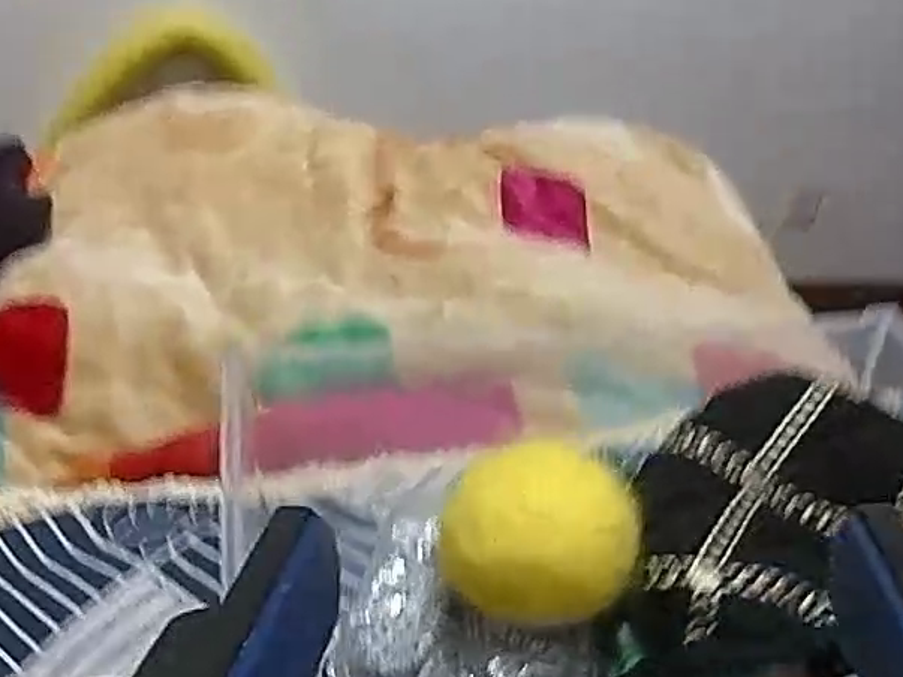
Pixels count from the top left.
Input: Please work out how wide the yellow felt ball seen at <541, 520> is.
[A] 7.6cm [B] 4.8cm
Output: B
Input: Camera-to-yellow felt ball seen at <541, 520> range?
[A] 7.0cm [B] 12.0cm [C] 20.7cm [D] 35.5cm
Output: C
